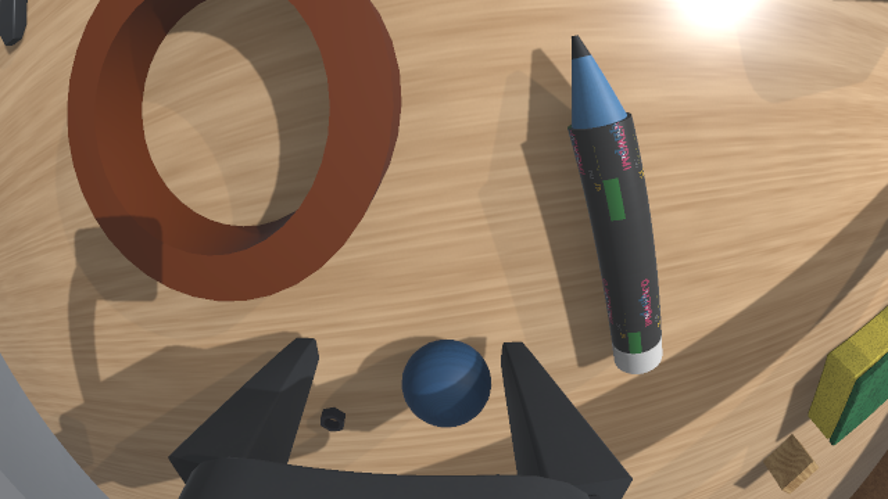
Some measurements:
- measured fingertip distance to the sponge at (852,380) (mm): 252
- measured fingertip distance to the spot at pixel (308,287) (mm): 40
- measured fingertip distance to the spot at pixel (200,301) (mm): 81
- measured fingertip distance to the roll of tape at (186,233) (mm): 81
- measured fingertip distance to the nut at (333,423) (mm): 58
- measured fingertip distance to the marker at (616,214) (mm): 78
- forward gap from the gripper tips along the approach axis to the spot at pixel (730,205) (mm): 12
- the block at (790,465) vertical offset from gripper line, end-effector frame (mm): down by 129
